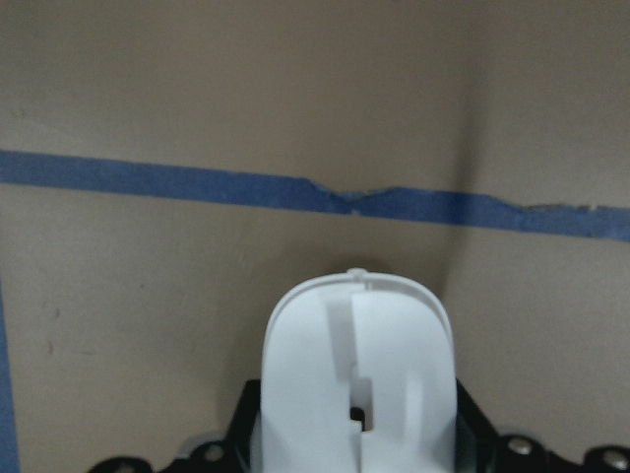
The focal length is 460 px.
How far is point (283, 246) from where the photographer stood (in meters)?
0.142

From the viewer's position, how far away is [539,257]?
0.461 ft

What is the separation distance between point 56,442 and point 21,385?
0.025m

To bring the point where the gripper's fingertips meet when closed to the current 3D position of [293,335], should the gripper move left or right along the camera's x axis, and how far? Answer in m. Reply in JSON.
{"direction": "left", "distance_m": 0.018}

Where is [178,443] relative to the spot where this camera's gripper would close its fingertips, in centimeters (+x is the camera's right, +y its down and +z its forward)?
(-6.1, 1.6, 0.2)

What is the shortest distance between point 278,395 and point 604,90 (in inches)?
4.95

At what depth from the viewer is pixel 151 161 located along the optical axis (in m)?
0.136

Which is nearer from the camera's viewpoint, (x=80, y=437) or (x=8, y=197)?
(x=8, y=197)

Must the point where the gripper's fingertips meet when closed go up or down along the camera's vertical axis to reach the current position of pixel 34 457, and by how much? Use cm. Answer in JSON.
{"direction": "down", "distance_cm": 2.3}

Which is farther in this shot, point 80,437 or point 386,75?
point 80,437

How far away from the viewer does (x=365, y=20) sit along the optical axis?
4.89 inches

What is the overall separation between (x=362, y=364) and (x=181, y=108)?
89 mm

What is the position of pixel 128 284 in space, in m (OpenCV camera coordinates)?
(-0.060, 0.015, 0.147)

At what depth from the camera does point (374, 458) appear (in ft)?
0.425

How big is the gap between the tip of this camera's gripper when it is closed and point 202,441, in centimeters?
5.4

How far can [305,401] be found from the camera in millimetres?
130

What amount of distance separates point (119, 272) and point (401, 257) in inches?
3.51

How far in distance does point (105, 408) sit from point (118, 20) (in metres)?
0.126

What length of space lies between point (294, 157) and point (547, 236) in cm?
8.0

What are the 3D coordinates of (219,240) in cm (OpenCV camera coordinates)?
(-3.0, 0.1, 14.2)

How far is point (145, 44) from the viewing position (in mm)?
128

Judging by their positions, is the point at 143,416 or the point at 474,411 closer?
the point at 474,411

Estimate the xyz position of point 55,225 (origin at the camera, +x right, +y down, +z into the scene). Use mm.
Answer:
(-81, -4, 142)

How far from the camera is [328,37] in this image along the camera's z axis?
0.126 meters

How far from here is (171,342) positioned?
5.98 inches
